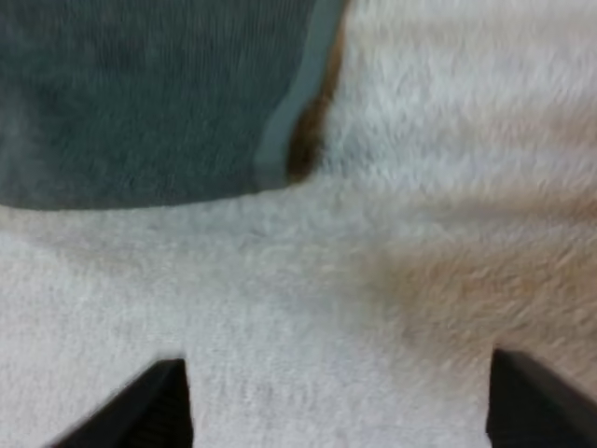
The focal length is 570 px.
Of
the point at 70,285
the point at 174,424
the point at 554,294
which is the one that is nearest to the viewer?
the point at 174,424

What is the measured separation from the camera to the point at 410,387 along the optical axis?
0.24 metres

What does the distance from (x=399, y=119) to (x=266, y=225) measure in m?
0.08

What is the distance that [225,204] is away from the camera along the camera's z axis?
26.6 centimetres

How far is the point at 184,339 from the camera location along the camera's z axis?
10.88 inches

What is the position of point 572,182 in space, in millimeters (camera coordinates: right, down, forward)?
(102, -19, 219)

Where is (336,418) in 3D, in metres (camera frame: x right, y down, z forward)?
(0.014, 0.083, 0.254)

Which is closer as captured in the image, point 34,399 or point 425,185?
point 425,185

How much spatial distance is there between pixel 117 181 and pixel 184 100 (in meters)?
0.05

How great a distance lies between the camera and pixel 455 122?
0.759 feet

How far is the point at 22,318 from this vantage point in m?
0.31

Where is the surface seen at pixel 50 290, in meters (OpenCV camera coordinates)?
(-0.133, 0.030, 0.300)

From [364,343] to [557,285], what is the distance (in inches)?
3.21

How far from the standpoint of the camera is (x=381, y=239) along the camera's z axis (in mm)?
243

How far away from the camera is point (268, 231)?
0.851 ft

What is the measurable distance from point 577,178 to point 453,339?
79 millimetres

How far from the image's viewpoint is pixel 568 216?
220 millimetres

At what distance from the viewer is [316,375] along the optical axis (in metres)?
0.26

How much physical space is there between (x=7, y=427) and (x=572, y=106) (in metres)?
0.32

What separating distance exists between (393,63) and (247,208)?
9.0cm

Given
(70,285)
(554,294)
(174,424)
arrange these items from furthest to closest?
(70,285) > (554,294) > (174,424)

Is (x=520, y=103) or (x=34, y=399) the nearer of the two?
(x=520, y=103)

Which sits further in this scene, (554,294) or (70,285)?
(70,285)
